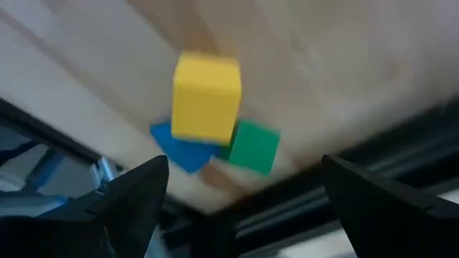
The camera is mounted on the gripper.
Q: State whether the gripper appears to the left or right of the yellow block @ column 206, row 107 in the photo.
[a] left
[b] right
A: [b]
Q: To avoid a collision with the blue block @ column 185, row 152, should the gripper sidestep left or right?
[a] right
[b] left
A: [a]
Q: The blue block @ column 185, row 152 is the destination. Which way should the green block @ column 254, row 147 be pushed: left or right?
[a] left
[b] right
A: [a]
Q: Relative to the photo, should the yellow block @ column 206, row 107 be pushed down or up so it arrives at the blue block @ column 185, row 152?
[a] down
[b] up
A: [a]
